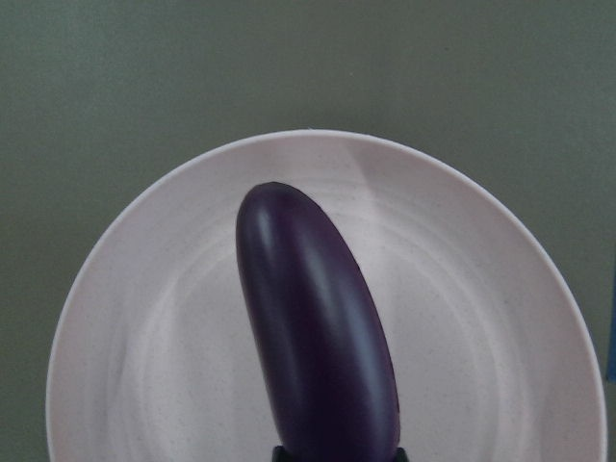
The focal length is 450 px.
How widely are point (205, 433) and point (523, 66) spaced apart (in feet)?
0.768

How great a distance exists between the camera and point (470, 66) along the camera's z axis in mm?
221

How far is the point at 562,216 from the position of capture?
20.8 cm

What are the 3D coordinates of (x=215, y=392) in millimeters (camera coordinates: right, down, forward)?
(-45, 76, 215)

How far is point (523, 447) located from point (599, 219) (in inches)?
4.24

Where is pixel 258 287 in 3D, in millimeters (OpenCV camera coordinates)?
(-16, 17, 145)

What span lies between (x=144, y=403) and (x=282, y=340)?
116 mm

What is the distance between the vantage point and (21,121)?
24.6 centimetres

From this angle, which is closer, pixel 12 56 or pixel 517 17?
pixel 517 17

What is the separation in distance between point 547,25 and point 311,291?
0.185 m

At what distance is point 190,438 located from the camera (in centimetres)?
21.4

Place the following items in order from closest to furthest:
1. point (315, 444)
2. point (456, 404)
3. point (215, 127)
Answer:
1. point (315, 444)
2. point (456, 404)
3. point (215, 127)

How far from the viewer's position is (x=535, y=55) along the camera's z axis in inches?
8.57

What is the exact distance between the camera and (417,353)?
20.6cm

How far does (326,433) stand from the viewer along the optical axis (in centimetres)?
13.5

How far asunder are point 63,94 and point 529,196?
24.8cm

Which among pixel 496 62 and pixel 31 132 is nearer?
pixel 496 62

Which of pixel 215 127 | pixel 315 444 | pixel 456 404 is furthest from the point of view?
pixel 215 127

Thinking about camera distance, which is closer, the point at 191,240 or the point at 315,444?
the point at 315,444

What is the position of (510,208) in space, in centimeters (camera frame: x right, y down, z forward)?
(9.5, -1.2, 21.1)

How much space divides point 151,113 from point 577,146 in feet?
0.698

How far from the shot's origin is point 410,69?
224 millimetres

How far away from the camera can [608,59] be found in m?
0.213
